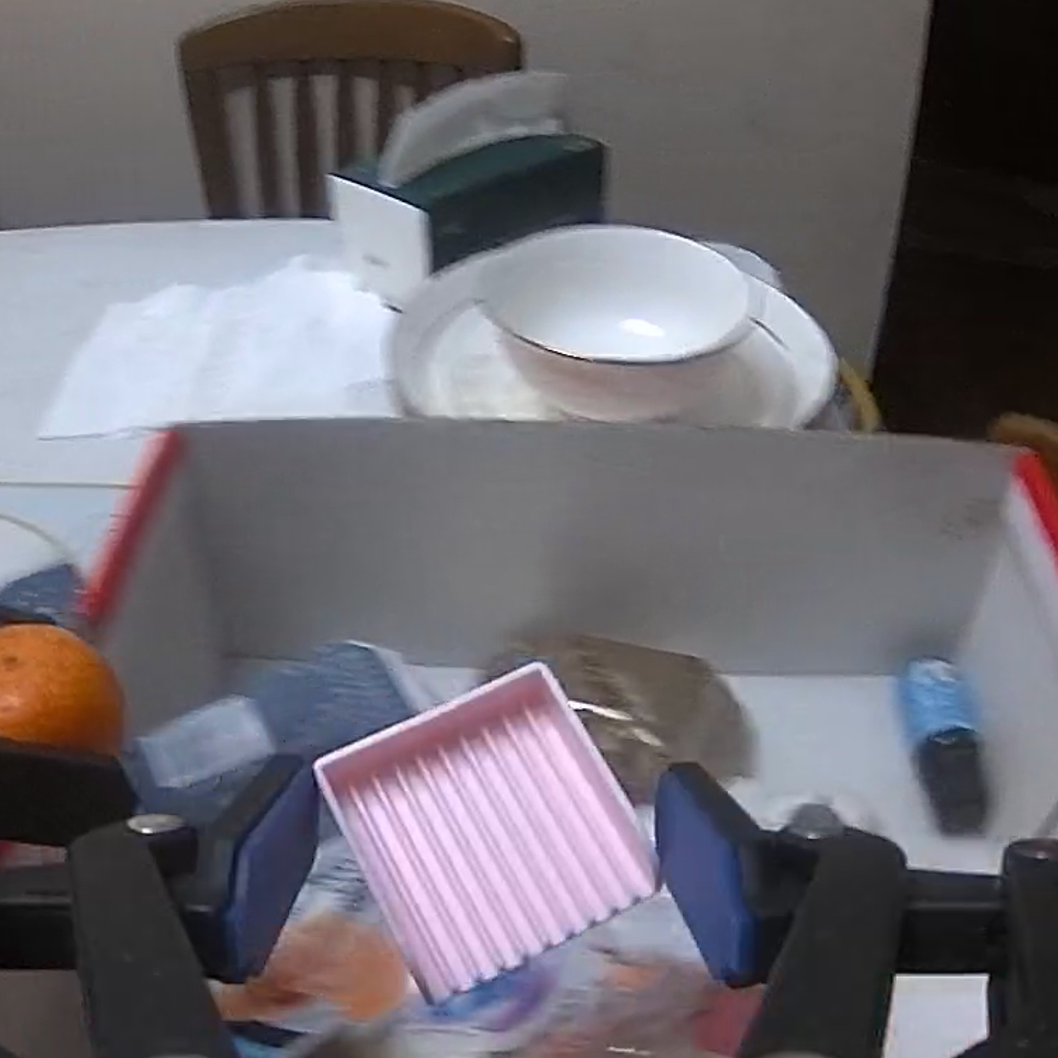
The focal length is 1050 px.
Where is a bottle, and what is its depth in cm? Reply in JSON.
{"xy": [932, 696], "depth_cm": 33.8}
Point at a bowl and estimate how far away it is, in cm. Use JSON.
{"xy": [620, 322], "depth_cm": 45.9}
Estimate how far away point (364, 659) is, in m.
0.321
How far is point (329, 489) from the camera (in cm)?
33.9
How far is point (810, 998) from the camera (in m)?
0.067
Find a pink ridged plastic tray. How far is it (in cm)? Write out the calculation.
Location: (495, 836)
Edges: (371, 886), (607, 767)
Span in the image = √((607 - 371)² + (886 - 767)²) = 264 px
Physical span ≈ 4.0 cm
Distance from the camera = focal length · physical span / span in the image = 1050 · 4.0 / 264 = 15.9 cm
